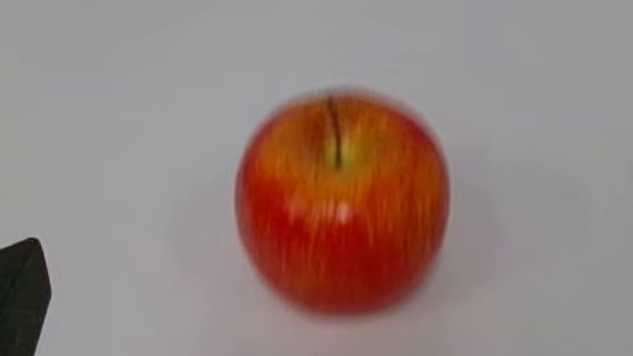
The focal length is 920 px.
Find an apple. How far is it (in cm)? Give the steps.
Position in the image: (344, 199)
Opposite edges: (341, 91), (341, 315)
Size in the image = 315 − 91 = 224 px
Physical size ≈ 8.2 cm
Depth = focal length × physical size ÷ size in the image = 920 × 8.2 ÷ 224 = 33.7 cm
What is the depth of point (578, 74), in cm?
47.6
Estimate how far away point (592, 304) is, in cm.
35.5
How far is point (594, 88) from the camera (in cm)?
46.7
